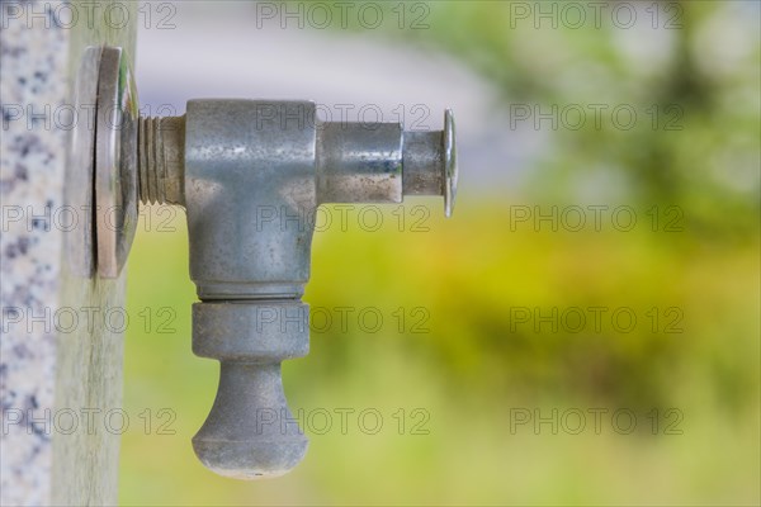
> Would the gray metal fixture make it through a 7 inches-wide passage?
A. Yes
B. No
A
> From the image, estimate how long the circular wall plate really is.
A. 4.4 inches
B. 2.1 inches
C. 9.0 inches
B
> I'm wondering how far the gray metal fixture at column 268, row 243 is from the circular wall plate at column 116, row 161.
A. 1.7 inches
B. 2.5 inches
A
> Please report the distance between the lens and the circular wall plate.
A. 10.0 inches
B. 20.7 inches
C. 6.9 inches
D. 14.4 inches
D
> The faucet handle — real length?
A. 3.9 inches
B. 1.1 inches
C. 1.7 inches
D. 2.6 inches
C
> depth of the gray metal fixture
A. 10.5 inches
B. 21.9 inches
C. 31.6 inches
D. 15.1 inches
D
